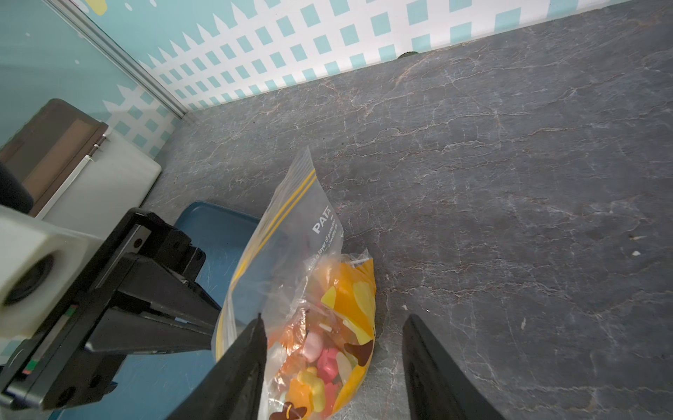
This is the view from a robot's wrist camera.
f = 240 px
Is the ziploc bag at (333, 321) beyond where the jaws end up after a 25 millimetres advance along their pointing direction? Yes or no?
yes
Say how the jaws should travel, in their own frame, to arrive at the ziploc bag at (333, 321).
right 1 millimetre, then down 60 millimetres, then forward 55 millimetres
